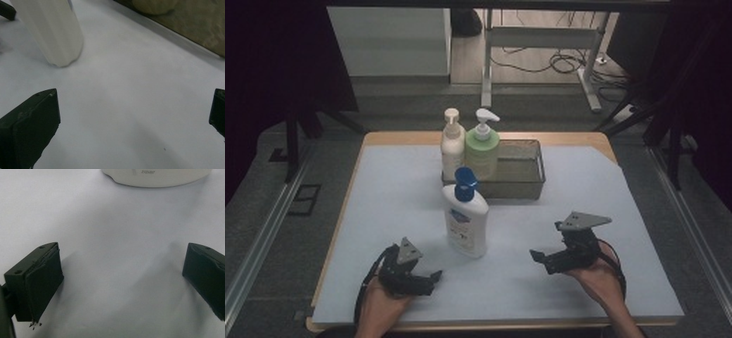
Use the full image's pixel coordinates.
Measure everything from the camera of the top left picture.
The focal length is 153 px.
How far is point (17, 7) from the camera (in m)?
0.15
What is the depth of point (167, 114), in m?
0.16
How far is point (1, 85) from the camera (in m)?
0.20
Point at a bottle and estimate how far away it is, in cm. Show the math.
Location: (50, 32)
Edges: (33, 35), (75, 14)
Size in pixels = sqrt((75 - 33)**2 + (35 - 14)**2) = 47 px
Real size ~ 5.6 cm
Depth = focal length * real size / size in pixels = 153 * 5.6 / 47 = 18.2 cm
